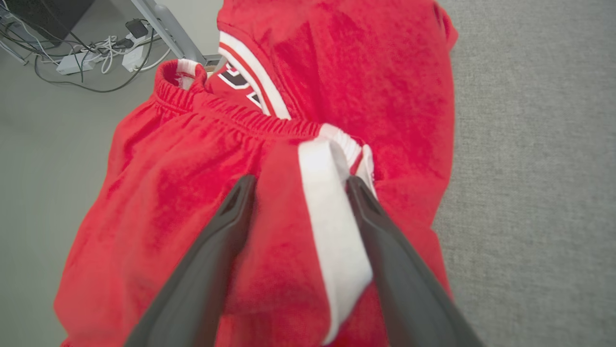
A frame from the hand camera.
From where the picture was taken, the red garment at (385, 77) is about 0.110 m away.
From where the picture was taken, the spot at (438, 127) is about 0.109 m away.
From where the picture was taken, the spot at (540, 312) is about 0.095 m away.
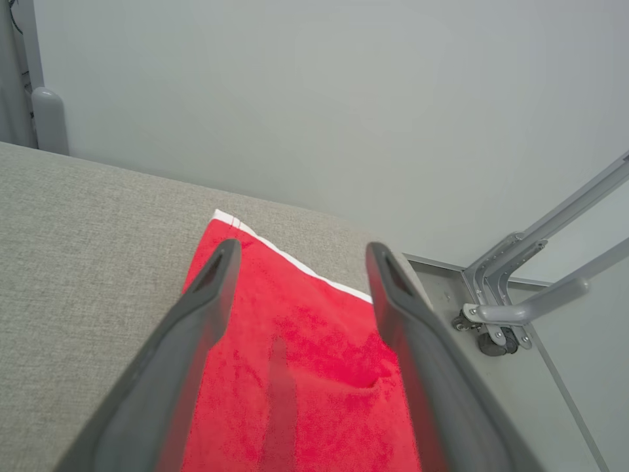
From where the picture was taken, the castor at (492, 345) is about 0.833 m away.
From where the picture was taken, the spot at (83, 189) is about 0.222 m away.
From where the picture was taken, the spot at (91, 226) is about 0.201 m away.
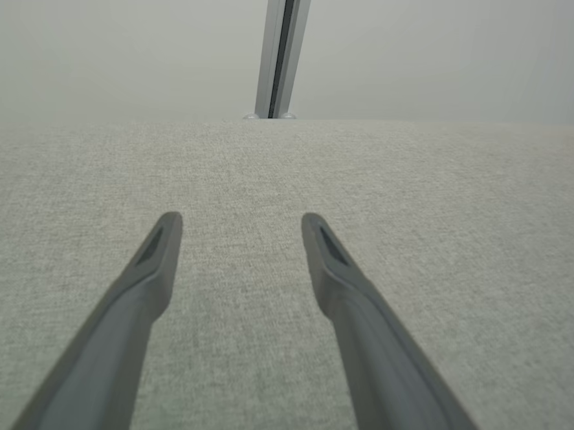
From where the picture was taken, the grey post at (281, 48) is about 0.547 m away.
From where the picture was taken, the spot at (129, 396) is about 0.063 m away.
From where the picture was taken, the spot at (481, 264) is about 0.173 m away.
